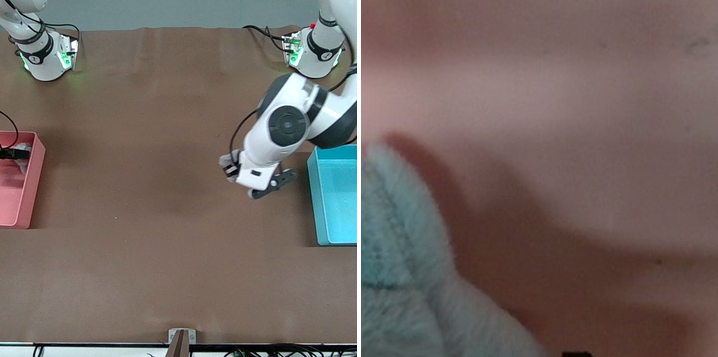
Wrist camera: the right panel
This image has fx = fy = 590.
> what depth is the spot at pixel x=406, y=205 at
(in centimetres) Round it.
14 centimetres
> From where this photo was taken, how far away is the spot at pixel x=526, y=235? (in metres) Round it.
0.16 metres
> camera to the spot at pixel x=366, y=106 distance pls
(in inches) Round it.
6 inches
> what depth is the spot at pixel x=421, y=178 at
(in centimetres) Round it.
15 centimetres
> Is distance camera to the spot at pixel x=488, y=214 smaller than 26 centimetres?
yep
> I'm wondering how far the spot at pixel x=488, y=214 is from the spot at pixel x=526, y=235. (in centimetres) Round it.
1 centimetre
